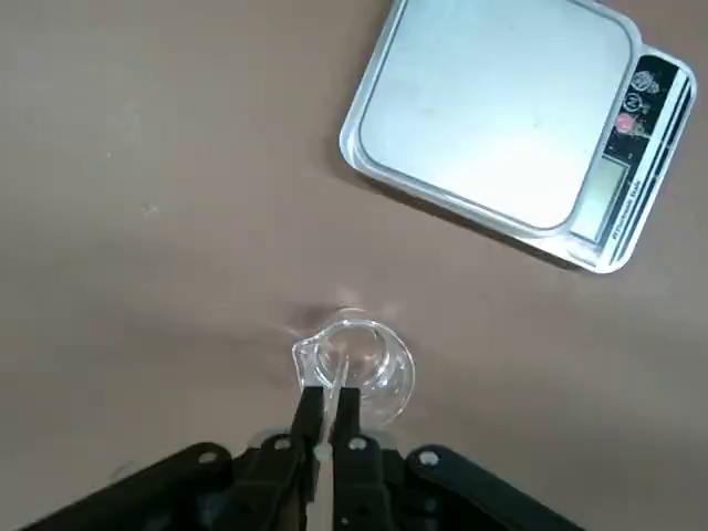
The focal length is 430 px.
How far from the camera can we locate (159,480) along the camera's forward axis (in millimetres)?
94

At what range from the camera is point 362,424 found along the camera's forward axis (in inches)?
10.89

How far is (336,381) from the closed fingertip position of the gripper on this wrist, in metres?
0.110

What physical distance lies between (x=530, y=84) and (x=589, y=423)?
0.760ft

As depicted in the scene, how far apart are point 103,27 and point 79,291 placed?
0.558 ft

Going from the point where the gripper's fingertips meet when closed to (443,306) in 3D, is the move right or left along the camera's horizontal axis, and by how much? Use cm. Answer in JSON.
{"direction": "right", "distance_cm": 6.7}

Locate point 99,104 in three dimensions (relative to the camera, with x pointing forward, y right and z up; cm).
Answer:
(27.3, -16.5, 10.7)

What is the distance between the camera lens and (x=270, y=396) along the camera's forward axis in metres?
0.287

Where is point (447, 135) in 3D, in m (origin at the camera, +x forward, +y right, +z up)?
(0.252, 0.054, 0.080)

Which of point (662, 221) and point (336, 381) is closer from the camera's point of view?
point (336, 381)

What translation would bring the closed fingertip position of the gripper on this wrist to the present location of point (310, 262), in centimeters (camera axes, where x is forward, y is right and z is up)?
(12.9, -2.2, 5.7)

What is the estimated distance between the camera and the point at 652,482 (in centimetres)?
30.6

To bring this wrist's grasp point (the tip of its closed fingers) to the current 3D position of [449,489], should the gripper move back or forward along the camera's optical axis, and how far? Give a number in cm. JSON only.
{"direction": "back", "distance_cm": 6.5}

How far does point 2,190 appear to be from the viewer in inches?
10.69

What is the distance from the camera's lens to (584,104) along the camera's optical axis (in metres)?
0.256

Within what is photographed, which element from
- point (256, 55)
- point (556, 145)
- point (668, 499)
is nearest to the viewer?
point (556, 145)

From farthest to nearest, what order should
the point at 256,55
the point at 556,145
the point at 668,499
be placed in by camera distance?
the point at 668,499
the point at 256,55
the point at 556,145

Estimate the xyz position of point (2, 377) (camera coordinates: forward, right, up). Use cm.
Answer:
(27.6, -22.9, -6.9)

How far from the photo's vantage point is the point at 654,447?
304 mm

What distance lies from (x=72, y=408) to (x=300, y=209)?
0.199 meters

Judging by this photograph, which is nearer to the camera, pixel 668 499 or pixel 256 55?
pixel 256 55

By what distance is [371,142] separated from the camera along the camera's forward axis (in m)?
0.249

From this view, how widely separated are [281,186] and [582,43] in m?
0.203

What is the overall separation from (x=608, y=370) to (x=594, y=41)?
215 mm

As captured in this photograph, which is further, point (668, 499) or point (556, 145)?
point (668, 499)

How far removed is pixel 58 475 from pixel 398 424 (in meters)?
0.229

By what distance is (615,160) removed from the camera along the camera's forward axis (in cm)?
27.5
